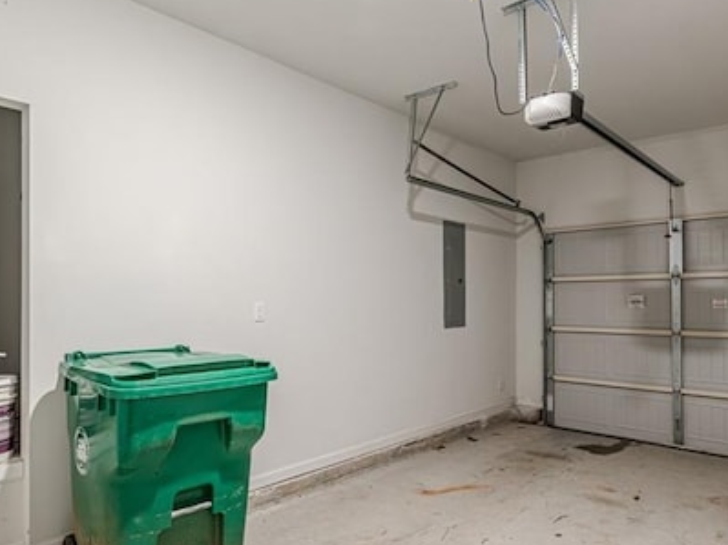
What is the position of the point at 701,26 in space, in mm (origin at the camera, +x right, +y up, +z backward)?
(1852, 1344, -3080)

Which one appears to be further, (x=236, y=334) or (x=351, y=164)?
(x=351, y=164)

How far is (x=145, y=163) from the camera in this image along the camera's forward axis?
2814mm

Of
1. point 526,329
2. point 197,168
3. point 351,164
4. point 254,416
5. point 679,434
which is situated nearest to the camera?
point 254,416

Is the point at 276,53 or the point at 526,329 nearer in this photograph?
the point at 276,53

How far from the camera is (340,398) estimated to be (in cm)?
381

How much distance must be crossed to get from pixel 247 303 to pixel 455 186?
101 inches

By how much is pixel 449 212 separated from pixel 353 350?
1753mm

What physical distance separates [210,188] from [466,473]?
269cm

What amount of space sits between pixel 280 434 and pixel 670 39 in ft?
10.8

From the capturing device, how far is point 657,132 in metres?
4.88

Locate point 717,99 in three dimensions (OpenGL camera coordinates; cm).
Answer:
(261, 127, -412)

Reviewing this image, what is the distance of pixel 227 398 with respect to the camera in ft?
7.15

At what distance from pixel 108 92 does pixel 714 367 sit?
196 inches

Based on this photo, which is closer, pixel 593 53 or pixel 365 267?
pixel 593 53

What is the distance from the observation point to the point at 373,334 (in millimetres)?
4121

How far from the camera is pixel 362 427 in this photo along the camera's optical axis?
3.97m

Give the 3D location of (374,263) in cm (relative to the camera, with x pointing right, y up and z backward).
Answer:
(8, 6, -418)

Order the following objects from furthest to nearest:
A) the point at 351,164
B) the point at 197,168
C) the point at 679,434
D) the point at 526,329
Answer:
the point at 526,329
the point at 679,434
the point at 351,164
the point at 197,168

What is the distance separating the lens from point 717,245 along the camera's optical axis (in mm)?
4655

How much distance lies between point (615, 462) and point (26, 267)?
426cm

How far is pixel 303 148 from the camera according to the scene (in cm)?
367

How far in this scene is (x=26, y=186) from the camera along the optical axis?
2404 mm
